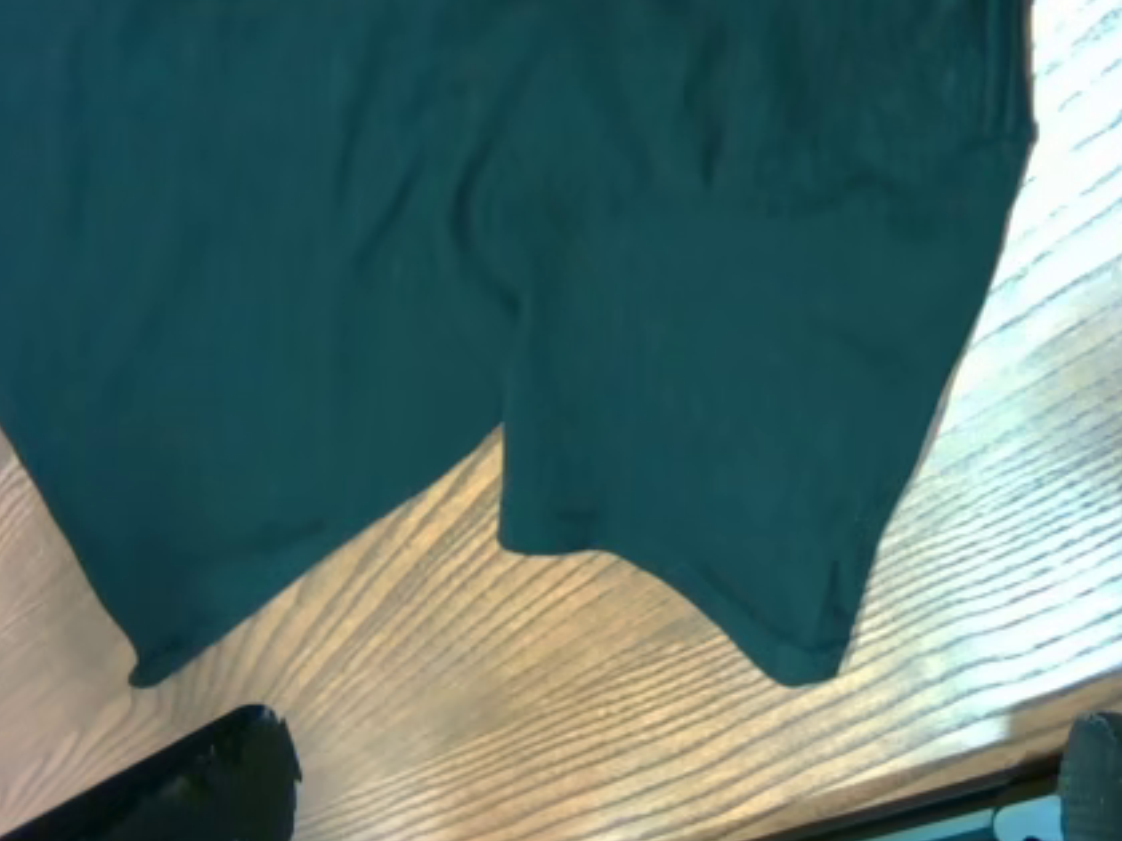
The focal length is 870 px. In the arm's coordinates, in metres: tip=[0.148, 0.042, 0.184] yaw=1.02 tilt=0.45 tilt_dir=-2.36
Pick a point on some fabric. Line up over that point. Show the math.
Fabric: at (329, 214)
Going straight down, the gripper lands at: (954, 369)
Offset right in the image ≈ -0.254 m
Offset up in the image ≈ 0.037 m
Image right, in the arm's axes = (cos(yaw), sin(yaw)) = (cos(1.02), sin(1.02)) = (0.523, 0.852)
Image up, in the arm's axes = (-sin(yaw), cos(yaw)) = (-0.852, 0.523)
Move = offset right * image right + offset up * image up = -0.254 * (0.523, 0.852) + 0.037 * (-0.852, 0.523) = (-0.164, -0.197) m
New position = tip + move = (0.148, 0.042) + (-0.164, -0.197) = (-0.016, -0.155) m
Distance to move = sqrt((-0.164)^2 + (-0.197)^2) = 0.256 m
Lined up already (within 0.02 m)? 0.256 >= 0.02, so no
